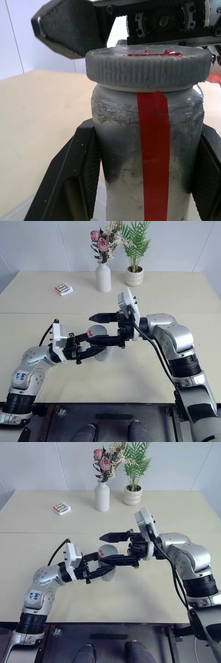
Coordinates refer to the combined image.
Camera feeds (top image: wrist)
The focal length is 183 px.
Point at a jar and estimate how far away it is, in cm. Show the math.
Location: (150, 161)
Opposite edges: (96, 133), (200, 133)
Apparent span = 200 - 96 = 104 px
Actual span: about 4.1 cm
Depth = focal length * actual span / apparent span = 183 * 4.1 / 104 = 7.2 cm
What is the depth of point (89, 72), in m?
0.066
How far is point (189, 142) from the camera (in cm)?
6.6
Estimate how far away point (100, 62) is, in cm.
6.1
